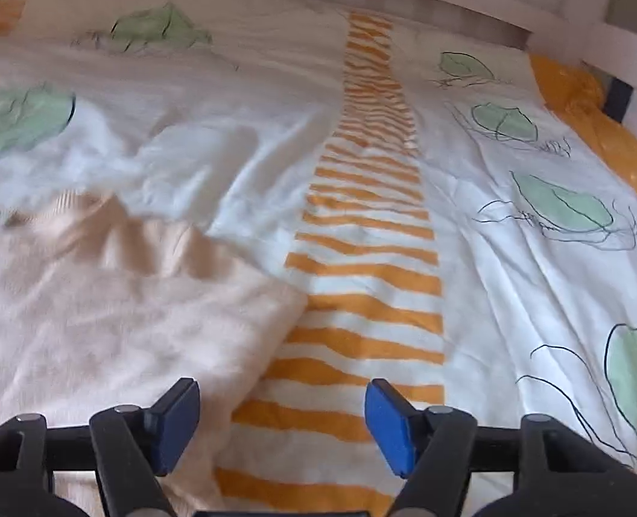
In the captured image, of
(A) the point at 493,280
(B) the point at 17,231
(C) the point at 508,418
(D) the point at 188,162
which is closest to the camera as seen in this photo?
(C) the point at 508,418

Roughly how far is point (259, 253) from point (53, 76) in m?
0.490

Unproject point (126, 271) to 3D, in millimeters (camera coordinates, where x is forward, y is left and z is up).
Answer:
(225, 102, -6)

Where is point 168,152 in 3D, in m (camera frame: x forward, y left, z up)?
(0.363, 0.126, 0.092)

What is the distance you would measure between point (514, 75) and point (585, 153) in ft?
1.111

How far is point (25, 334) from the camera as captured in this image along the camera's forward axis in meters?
0.175

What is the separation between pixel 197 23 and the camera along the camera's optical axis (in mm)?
824

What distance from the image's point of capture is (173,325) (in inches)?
7.83

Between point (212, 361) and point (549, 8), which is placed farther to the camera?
point (549, 8)

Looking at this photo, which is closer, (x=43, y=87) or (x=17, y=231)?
(x=17, y=231)

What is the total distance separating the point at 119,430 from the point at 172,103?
18.03 inches

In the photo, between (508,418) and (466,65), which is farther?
(466,65)

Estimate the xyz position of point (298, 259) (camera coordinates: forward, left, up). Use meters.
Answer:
(0.279, 0.012, 0.000)

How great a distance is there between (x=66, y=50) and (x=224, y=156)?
1.790 ft

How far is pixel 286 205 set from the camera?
1.109 ft

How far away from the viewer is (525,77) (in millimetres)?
840

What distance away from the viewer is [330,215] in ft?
1.105

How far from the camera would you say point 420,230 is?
333 mm

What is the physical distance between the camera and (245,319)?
0.208 m

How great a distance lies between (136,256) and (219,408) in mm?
118

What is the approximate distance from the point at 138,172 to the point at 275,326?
195 millimetres

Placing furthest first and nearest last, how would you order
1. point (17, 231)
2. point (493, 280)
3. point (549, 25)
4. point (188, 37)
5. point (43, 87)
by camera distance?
point (549, 25), point (188, 37), point (43, 87), point (493, 280), point (17, 231)

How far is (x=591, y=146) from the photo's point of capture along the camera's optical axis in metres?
0.620
